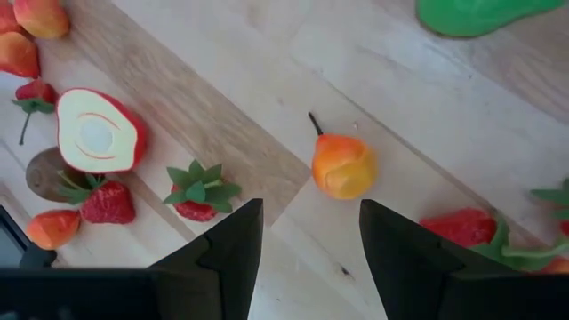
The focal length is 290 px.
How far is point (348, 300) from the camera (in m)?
0.17
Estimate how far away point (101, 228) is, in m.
0.23
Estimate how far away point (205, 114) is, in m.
0.19
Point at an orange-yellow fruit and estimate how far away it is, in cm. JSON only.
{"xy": [342, 166], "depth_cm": 13.2}
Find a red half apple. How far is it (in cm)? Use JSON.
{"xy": [99, 132], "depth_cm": 18.7}
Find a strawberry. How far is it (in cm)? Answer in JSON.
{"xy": [197, 197], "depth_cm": 15.9}
